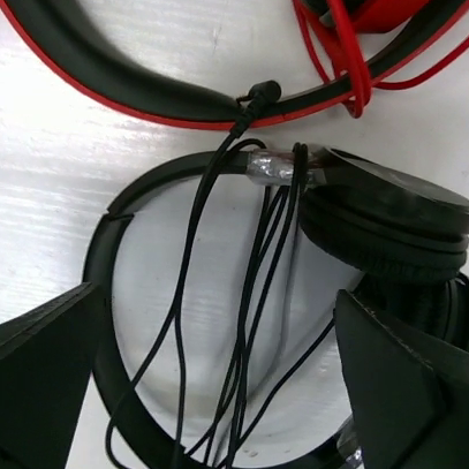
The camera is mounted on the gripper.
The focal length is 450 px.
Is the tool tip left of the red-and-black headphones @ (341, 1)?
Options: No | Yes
Yes
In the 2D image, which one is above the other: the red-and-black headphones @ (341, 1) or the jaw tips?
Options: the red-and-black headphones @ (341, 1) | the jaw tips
the red-and-black headphones @ (341, 1)
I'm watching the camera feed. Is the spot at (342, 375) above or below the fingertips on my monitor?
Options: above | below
below
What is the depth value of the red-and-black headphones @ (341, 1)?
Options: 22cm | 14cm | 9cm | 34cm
14cm
